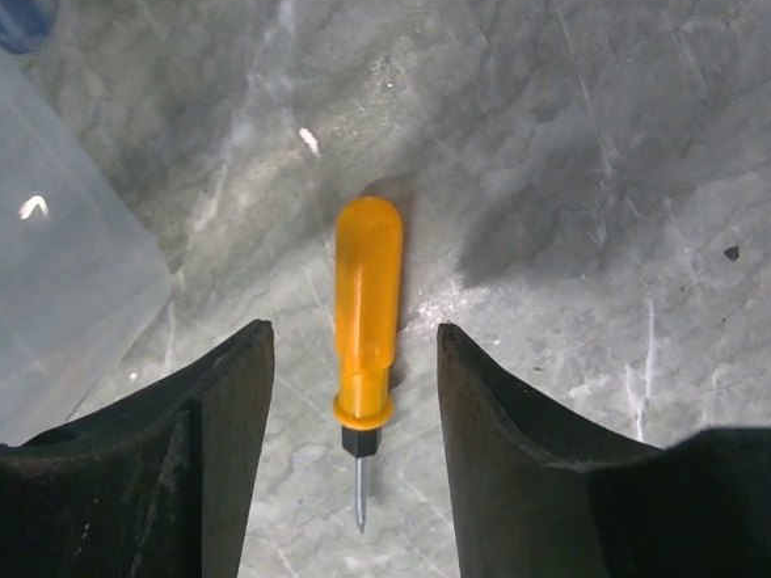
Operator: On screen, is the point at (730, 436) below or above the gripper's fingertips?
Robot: below
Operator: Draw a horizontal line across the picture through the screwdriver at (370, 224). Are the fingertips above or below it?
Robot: below
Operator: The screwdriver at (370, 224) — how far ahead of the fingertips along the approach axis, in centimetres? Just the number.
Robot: 2.0
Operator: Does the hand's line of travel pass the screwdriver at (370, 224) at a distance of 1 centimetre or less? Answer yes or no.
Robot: no
